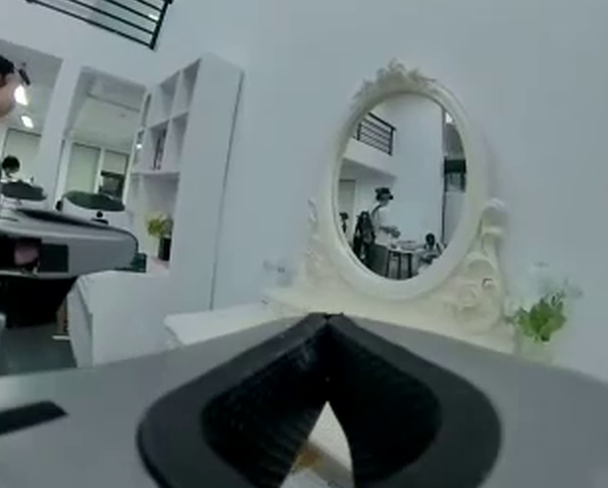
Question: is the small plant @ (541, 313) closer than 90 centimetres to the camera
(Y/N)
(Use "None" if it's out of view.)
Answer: Y

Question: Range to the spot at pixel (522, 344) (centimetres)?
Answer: 59.1

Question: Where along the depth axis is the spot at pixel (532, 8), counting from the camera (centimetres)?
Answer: 52.6

